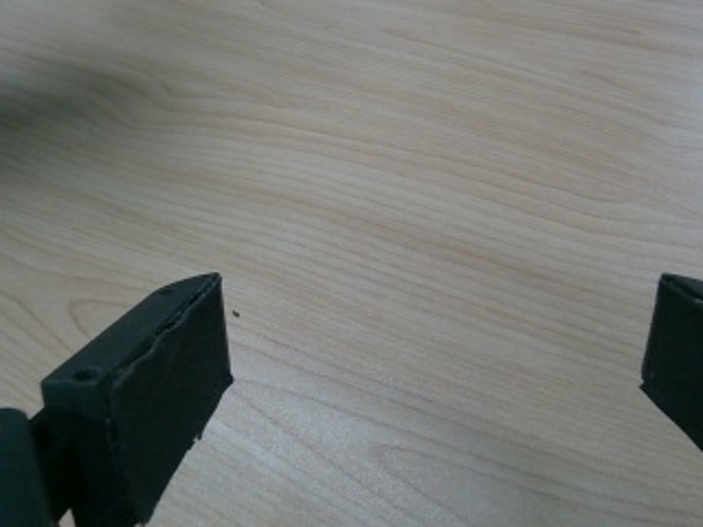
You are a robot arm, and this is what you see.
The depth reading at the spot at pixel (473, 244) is 17.5 cm.
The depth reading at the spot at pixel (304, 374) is 14.9 cm.
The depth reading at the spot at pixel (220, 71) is 26.1 cm.
